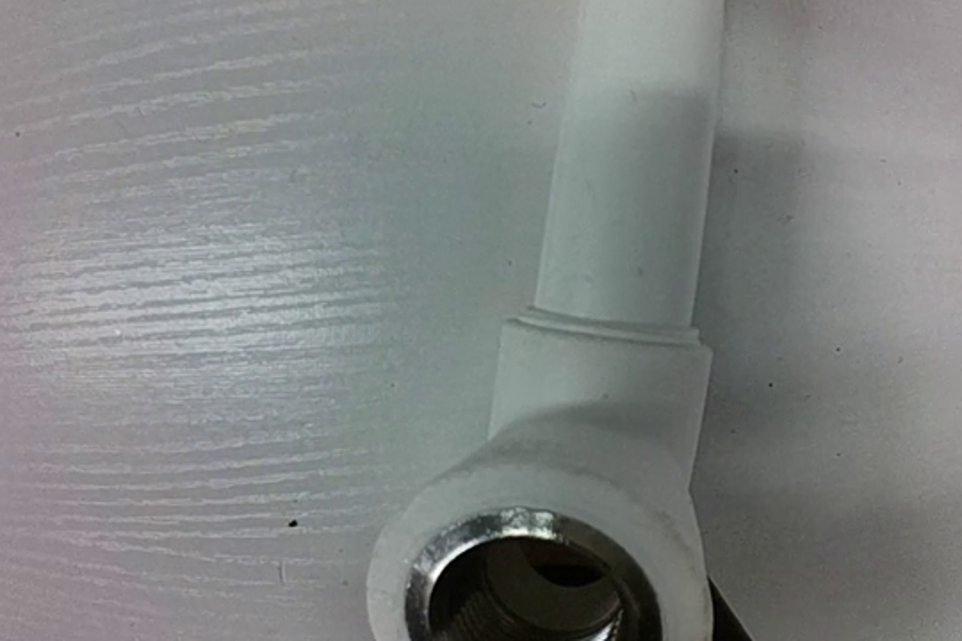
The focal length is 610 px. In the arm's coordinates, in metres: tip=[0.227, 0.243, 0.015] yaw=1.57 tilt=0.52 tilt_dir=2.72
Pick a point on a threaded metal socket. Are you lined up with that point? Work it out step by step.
Threaded metal socket: pixel (529, 606)
Going straight down, the gripper lands at: (543, 547)
Offset right in the image ≈ -0.011 m
Offset up in the image ≈ 0.010 m, ignoring height (the point only appears below the landing spot because of the viewpoint)
Image right, in the arm's axes = (cos(yaw), sin(yaw)) = (cos(1.57), sin(1.57)) = (0.001, 1.000)
Image up, in the arm's axes = (-sin(yaw), cos(yaw)) = (-1.000, 0.001)
Move = offset right × image right + offset up × image up = -0.011 × (0.001, 1.000) + 0.010 × (-1.000, 0.001) = (-0.010, -0.011) m
Target = tip + move = (0.227, 0.243) + (-0.010, -0.011) = (0.217, 0.232) m
Length of the move = √((-0.010)² + (-0.011)²) = 0.015 m
Lined up (within 0.02 m)? 0.015 < 0.02, so yes
